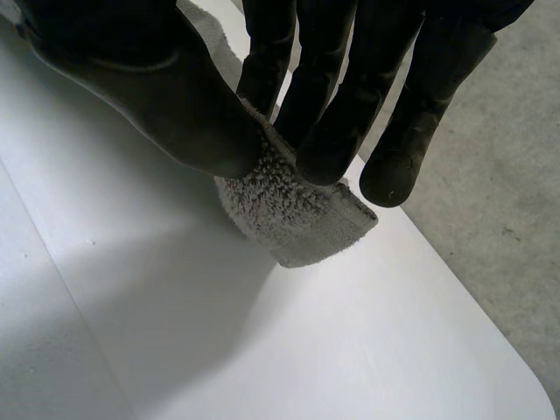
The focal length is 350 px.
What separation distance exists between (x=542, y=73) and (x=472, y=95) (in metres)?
0.086

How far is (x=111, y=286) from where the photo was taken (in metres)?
0.185

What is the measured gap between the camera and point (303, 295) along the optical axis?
0.934 feet

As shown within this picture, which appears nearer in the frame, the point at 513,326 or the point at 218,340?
the point at 218,340

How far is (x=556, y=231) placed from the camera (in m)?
0.499

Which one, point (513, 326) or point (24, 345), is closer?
point (24, 345)

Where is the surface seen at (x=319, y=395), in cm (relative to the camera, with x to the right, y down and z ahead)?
(2.9, 12.7, 23.1)

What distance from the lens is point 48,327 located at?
0.155m

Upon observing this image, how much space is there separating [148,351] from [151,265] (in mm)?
51

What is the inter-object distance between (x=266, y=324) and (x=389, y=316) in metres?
0.171

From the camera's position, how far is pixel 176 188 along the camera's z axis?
25.9cm

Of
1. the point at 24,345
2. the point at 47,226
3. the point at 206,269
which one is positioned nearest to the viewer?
the point at 24,345

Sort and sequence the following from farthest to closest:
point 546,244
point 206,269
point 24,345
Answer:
point 546,244
point 206,269
point 24,345

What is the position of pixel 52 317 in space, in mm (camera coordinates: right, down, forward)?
(-104, 51, 158)

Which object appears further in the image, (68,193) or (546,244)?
(546,244)

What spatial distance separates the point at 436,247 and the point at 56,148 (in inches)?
22.46

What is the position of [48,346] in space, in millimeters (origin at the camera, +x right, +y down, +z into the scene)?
(-100, 62, 150)

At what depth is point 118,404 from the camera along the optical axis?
0.153 meters

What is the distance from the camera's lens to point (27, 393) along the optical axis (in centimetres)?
13.6

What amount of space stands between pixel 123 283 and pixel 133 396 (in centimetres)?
5.9

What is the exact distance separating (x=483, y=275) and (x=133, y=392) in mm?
571

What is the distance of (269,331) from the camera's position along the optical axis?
0.237m

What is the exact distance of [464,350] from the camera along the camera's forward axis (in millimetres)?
422
